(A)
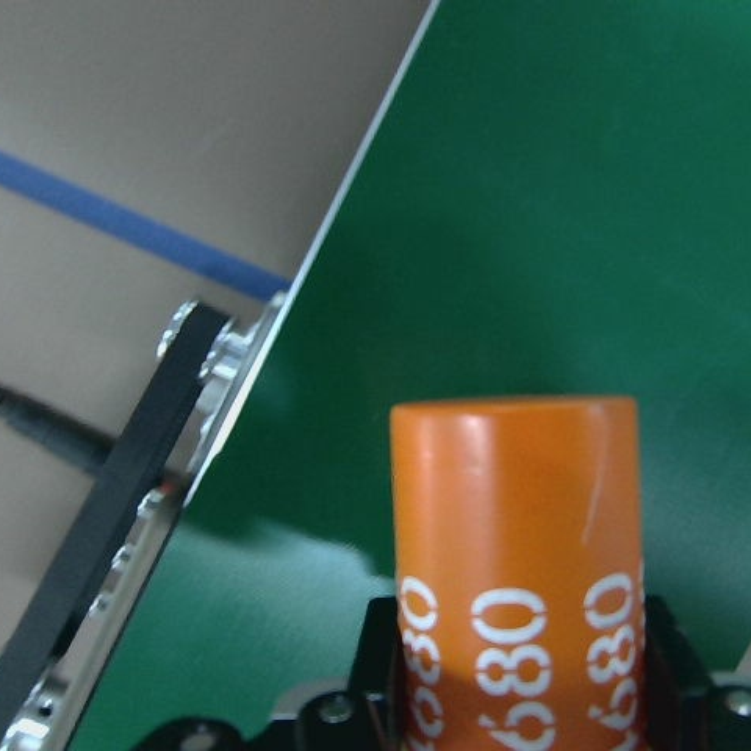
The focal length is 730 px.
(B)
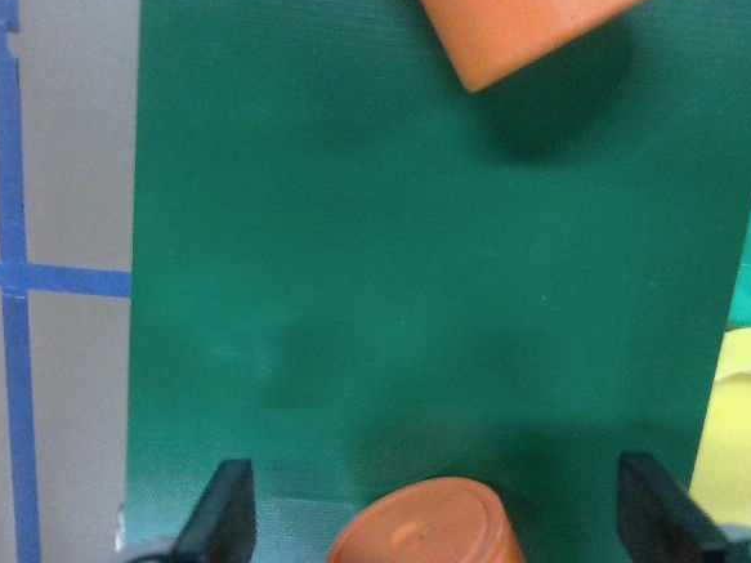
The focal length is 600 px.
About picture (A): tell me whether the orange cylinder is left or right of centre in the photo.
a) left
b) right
b
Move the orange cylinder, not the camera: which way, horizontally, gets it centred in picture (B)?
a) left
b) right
a
